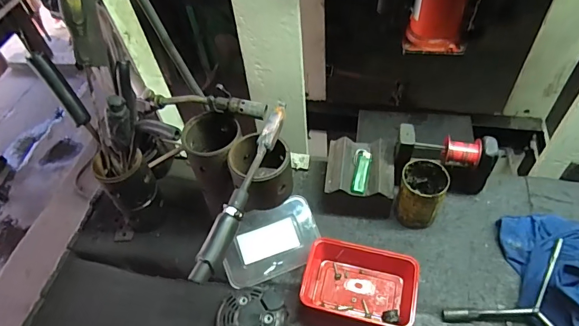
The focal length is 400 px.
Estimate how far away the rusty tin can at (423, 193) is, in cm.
70.6
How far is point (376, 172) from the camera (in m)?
0.704
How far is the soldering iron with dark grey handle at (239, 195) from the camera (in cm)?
53.0
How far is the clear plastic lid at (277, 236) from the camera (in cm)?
70.4
